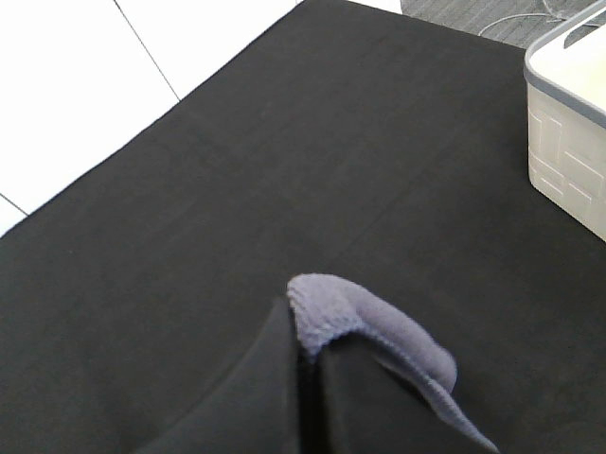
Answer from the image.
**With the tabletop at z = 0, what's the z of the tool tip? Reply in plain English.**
To bring its tips level with the tabletop, the hand must descend 47.1 cm.

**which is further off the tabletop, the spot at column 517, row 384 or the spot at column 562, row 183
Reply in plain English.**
The one that's higher is the spot at column 562, row 183.

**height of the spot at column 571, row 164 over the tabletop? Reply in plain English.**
Relative to the tabletop, the height of the spot at column 571, row 164 is 9.9 cm.

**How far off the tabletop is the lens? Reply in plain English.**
The lens's height over the tabletop is 58.1 cm.

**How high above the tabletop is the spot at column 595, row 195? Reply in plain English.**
The spot at column 595, row 195 is 7.3 cm above the tabletop.

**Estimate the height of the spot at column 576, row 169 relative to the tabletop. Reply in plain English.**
The spot at column 576, row 169 is 9.6 cm above the tabletop.

